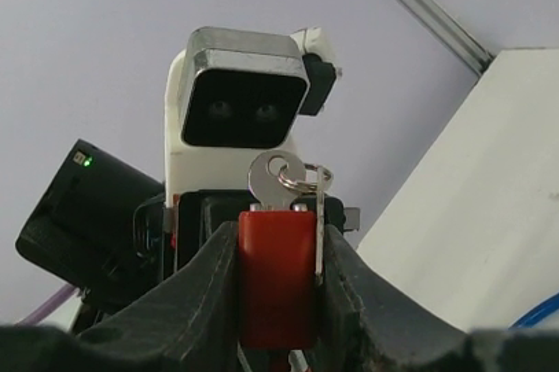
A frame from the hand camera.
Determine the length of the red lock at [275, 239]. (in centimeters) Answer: Roughly 3.1 centimeters.
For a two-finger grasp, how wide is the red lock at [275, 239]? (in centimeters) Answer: Roughly 1.6 centimeters.
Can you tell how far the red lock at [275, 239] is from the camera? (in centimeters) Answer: Roughly 12.1 centimeters.
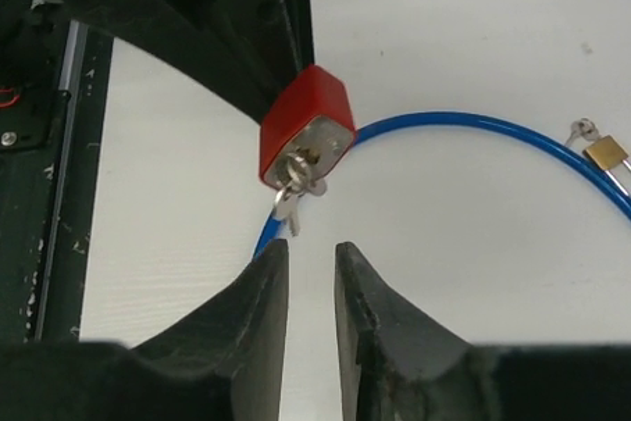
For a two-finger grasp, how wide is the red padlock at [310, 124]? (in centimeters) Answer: Roughly 4.1 centimeters.
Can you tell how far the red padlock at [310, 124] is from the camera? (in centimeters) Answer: Roughly 16.4 centimeters.
